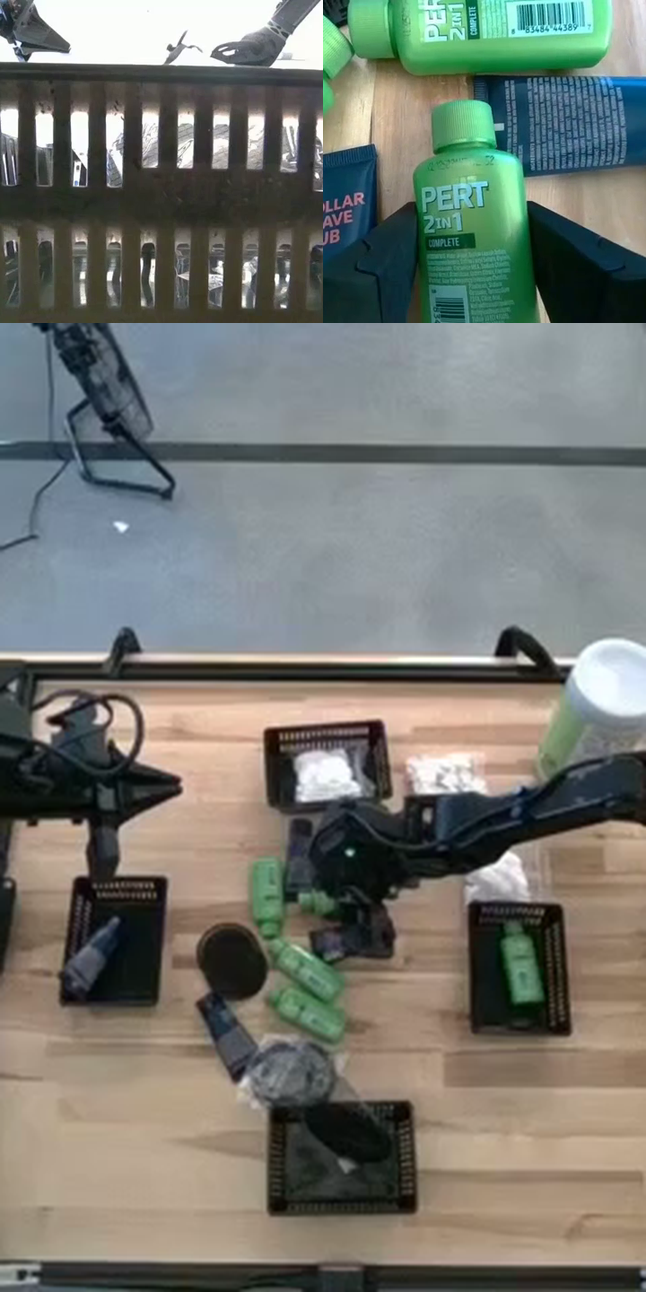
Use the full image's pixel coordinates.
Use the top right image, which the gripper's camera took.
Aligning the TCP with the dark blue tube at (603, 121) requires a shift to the right.
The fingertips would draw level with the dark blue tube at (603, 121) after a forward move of 0.005 m.
